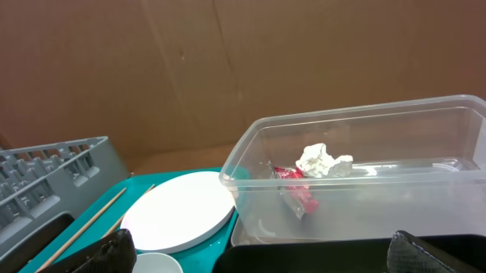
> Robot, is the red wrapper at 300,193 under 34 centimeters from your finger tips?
yes
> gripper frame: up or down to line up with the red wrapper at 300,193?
down
